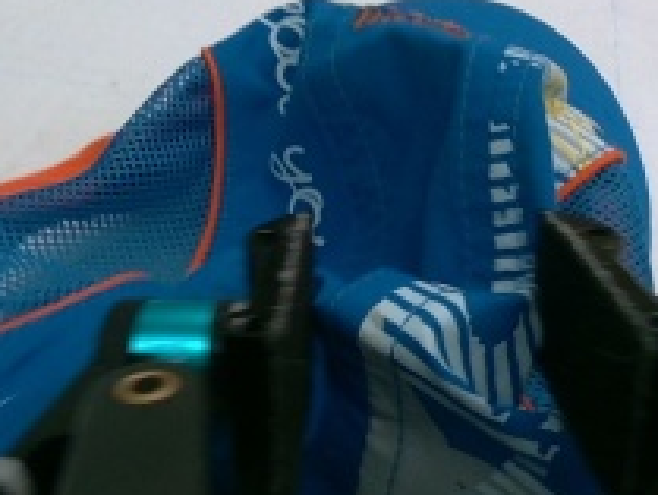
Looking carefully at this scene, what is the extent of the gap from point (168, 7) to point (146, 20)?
0.045ft

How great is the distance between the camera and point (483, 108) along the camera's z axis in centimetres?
13.3

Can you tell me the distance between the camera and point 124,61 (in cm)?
27.0

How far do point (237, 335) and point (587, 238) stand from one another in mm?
50

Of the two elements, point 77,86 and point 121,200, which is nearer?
point 121,200

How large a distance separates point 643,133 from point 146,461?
0.232m

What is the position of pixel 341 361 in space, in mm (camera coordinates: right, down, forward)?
(2, 17, 102)

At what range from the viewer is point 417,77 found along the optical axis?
15.2 centimetres

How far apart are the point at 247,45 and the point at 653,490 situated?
135 millimetres

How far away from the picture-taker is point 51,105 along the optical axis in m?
0.248

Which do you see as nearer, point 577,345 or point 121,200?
point 577,345

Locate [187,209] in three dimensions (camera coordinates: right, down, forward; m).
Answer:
(-0.034, -0.009, 0.167)

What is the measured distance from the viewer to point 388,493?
10.4cm

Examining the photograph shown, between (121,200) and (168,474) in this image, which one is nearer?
(168,474)

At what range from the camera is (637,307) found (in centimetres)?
7.7

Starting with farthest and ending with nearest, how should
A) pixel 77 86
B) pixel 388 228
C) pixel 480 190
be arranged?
1. pixel 77 86
2. pixel 388 228
3. pixel 480 190

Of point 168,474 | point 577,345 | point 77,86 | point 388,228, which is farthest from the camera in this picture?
point 77,86

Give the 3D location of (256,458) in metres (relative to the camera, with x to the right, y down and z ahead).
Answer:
(-0.008, 0.024, 0.078)

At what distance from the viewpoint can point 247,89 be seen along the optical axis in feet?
0.557

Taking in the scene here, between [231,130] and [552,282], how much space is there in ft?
0.314

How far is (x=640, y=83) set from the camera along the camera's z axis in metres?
0.266

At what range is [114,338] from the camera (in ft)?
0.261
